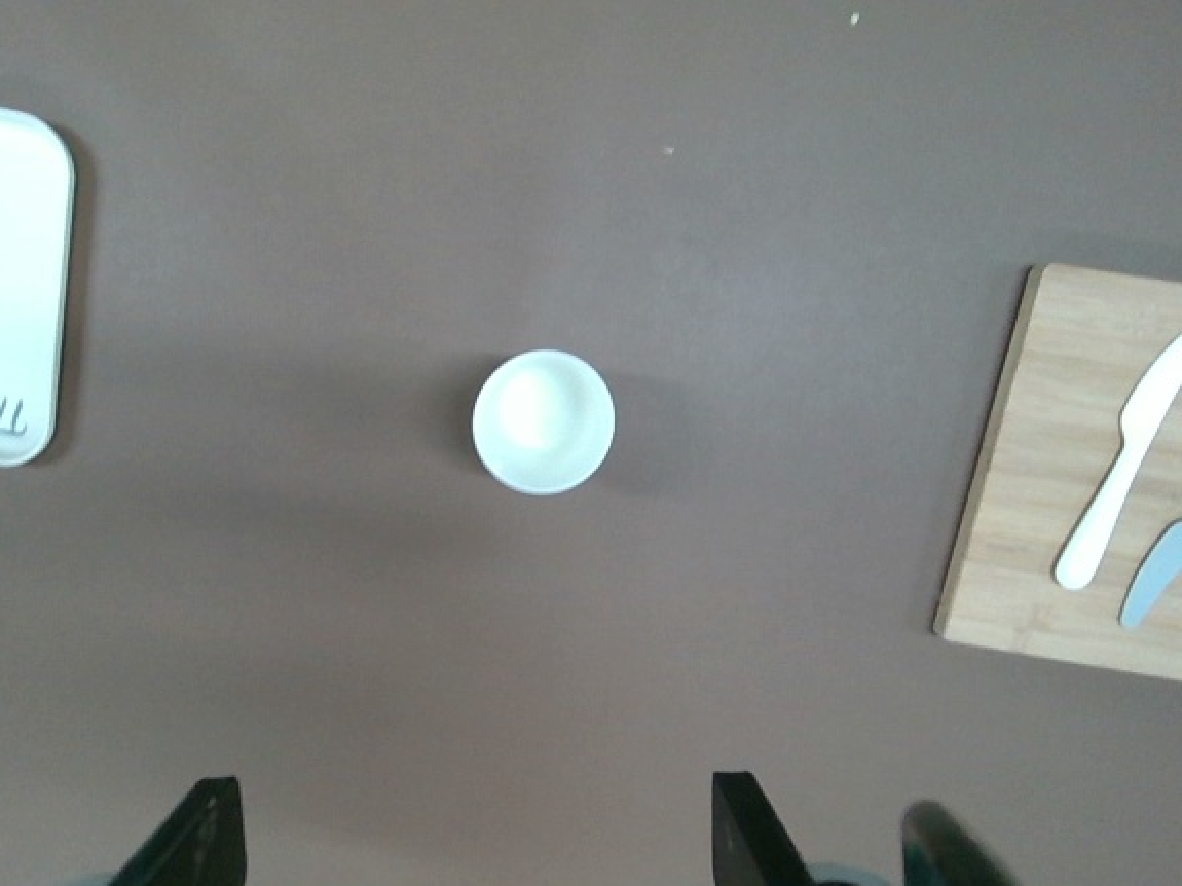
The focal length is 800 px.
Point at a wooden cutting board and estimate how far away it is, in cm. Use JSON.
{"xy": [1092, 327], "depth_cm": 47.1}
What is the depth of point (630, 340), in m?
0.50
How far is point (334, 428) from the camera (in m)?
0.52
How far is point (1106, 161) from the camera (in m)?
0.47
